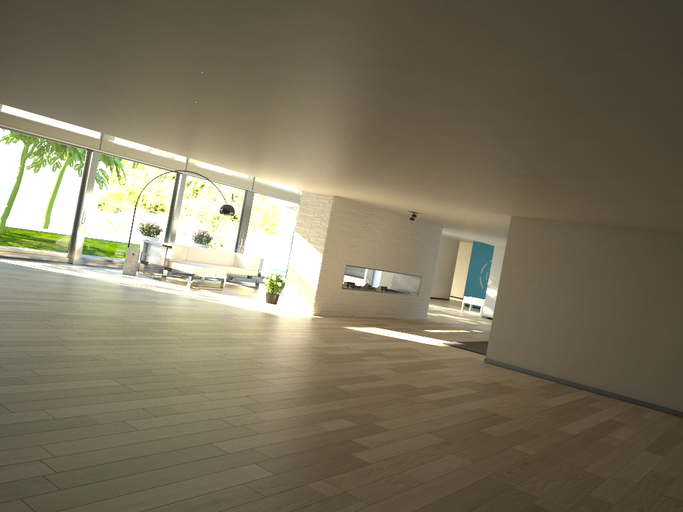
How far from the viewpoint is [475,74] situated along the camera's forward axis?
99.2 inches

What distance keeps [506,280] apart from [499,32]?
236 inches

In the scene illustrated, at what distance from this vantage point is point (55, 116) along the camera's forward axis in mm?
6152

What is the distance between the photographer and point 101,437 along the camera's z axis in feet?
9.49

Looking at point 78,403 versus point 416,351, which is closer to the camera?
point 78,403

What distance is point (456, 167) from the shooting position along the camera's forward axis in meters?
4.88

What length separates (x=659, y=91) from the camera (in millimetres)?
2327

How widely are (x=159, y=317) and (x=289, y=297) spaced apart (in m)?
3.36

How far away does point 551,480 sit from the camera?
3481mm

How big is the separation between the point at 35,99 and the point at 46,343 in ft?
7.30

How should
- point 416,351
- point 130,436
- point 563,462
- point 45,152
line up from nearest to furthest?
1. point 130,436
2. point 563,462
3. point 416,351
4. point 45,152

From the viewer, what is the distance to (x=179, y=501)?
238 centimetres

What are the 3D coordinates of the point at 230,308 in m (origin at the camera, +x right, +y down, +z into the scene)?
(-1.60, 0.87, 8.53)

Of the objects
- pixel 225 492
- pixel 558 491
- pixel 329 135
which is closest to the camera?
pixel 225 492

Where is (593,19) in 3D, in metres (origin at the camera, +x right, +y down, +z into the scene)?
(0.78, -0.71, 1.82)

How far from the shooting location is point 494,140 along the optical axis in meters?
3.67

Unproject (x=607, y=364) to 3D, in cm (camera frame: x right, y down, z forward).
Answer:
(308, 134, 686)

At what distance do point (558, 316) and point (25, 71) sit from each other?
614 cm

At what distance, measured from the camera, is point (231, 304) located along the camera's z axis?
9.03 m

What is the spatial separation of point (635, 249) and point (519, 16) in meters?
5.71

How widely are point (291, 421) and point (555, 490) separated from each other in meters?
1.59

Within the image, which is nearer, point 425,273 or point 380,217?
point 380,217

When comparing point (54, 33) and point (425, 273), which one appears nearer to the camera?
point (54, 33)
